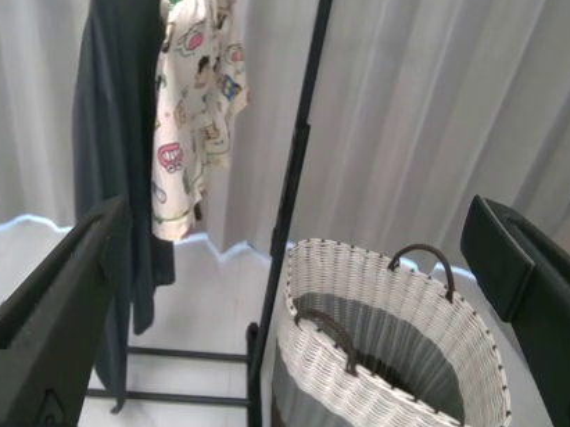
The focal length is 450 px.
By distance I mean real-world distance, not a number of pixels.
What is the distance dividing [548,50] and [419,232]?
0.701 meters

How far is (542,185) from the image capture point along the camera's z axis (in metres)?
1.603

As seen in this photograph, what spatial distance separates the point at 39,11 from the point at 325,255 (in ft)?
3.415

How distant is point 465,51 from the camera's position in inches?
52.67

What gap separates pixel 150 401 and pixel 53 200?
0.840 metres

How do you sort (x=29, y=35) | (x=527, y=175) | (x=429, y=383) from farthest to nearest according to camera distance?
1. (x=527, y=175)
2. (x=29, y=35)
3. (x=429, y=383)

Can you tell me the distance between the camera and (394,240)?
1692mm

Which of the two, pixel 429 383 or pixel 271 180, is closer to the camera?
pixel 429 383

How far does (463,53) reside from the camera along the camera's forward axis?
1340 millimetres

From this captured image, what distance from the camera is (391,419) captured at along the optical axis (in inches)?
28.80

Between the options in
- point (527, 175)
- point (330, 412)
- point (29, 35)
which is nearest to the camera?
point (330, 412)

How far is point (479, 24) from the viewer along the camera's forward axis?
1.299 metres

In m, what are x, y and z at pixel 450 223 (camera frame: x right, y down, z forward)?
(0.603, 0.038, 1.657)

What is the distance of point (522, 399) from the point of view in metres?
1.309

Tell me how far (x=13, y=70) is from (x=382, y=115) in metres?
1.149

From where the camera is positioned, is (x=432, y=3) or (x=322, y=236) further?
(x=322, y=236)

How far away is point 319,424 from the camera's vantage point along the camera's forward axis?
0.842 m

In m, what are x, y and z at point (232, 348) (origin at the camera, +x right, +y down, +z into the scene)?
(-0.152, 0.390, 1.277)

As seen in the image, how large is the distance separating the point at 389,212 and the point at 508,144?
445 mm

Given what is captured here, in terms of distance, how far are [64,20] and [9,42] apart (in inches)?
7.92

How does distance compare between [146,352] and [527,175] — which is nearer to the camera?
[146,352]

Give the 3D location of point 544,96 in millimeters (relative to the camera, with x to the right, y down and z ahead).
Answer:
(812, -367, 1428)

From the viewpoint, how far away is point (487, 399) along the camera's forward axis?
2.574 feet
